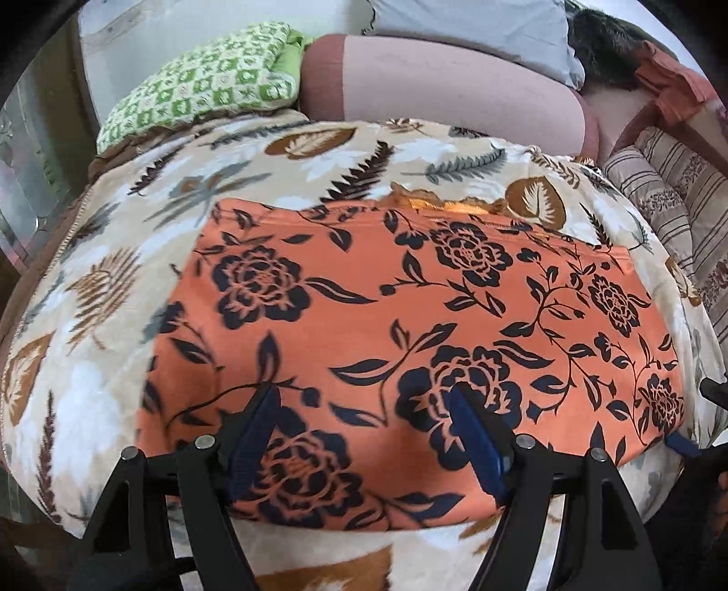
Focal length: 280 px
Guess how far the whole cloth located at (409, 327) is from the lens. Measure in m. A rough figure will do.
0.17
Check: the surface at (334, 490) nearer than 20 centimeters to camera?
yes
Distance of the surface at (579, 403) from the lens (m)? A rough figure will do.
0.14
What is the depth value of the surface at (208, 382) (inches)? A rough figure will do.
6
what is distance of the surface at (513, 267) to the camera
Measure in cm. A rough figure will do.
22
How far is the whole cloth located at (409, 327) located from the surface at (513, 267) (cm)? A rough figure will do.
12
